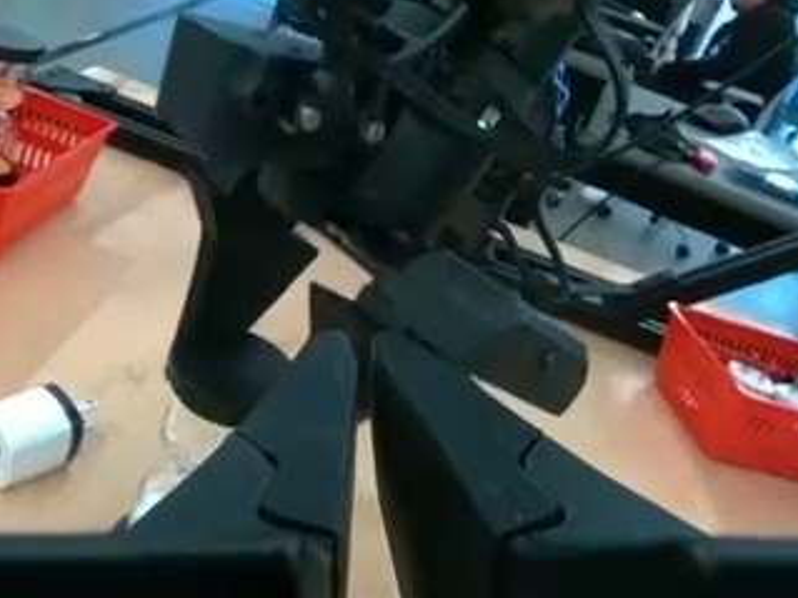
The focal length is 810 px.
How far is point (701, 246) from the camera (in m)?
0.96
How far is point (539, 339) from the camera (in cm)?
20.0
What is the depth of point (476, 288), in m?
0.20
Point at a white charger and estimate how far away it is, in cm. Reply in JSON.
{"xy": [31, 426], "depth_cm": 32.0}
